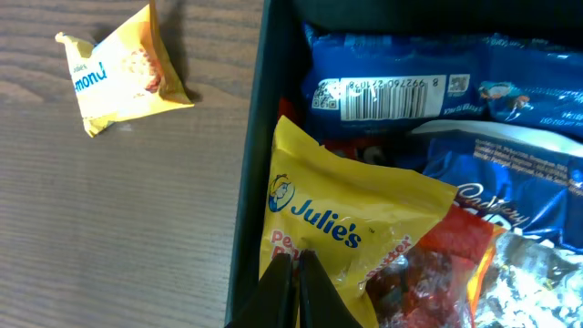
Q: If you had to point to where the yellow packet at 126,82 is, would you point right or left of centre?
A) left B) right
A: A
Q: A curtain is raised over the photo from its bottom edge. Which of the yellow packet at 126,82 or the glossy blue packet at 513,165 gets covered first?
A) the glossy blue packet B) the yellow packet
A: A
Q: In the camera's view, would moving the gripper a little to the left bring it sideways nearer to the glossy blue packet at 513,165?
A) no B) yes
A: A
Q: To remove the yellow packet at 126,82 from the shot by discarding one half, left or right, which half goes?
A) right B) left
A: B
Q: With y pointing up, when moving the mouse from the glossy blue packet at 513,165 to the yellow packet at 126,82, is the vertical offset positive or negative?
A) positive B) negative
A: A
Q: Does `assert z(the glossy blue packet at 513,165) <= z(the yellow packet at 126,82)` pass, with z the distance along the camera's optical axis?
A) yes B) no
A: A
